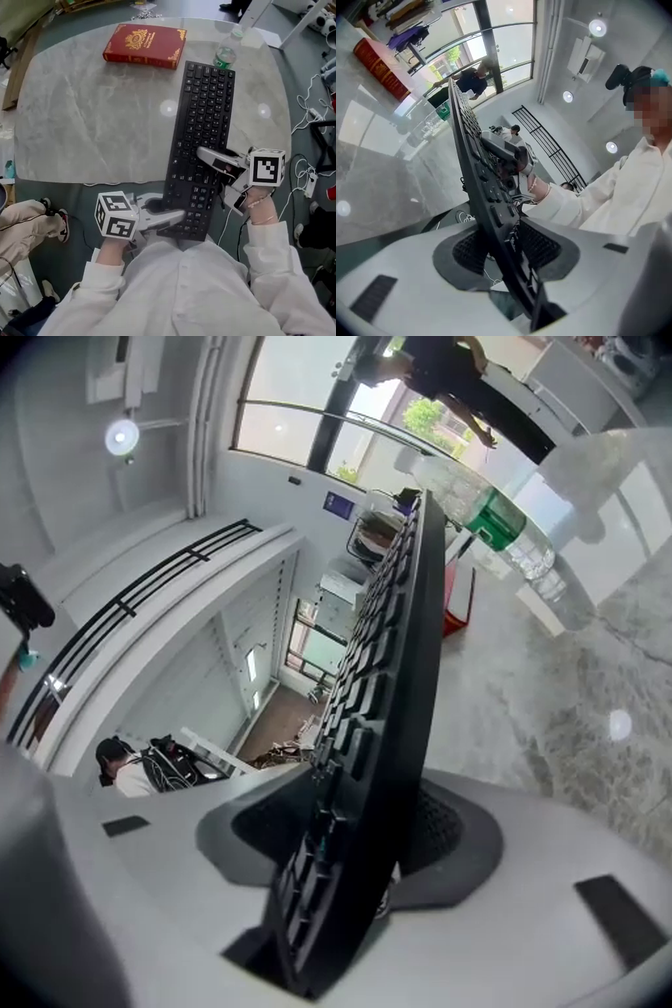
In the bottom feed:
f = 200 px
Estimate how far from the lens the surface at column 350, row 489 is. Measure in metres.
=> approximately 1.97 metres
which is nearer, the surface at column 289, row 585 or the surface at column 268, row 553
=> the surface at column 268, row 553
Can you see whether the surface at column 225, row 538 or the surface at column 181, row 546 is farther from the camera?
=> the surface at column 225, row 538
Checking: how far is the surface at column 350, row 489 from the surface at column 181, row 546? Measure in metres.
=> approximately 2.37 metres
